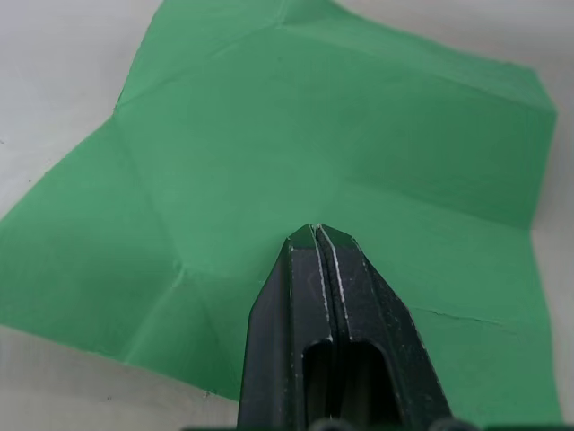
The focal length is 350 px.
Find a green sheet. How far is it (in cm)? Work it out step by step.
Position in the image: (267, 117)
Edge pixels: (45, 175), (529, 225)
Size in the image = sqrt((529 - 45)^2 + (225 - 175)^2) = 487 px
True size: about 15.5 cm
Distance = focal length * true size / size in the image = 350 * 15.5 / 487 = 11.1 cm
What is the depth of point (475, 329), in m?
0.098
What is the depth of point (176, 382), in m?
0.083
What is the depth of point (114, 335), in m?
0.086
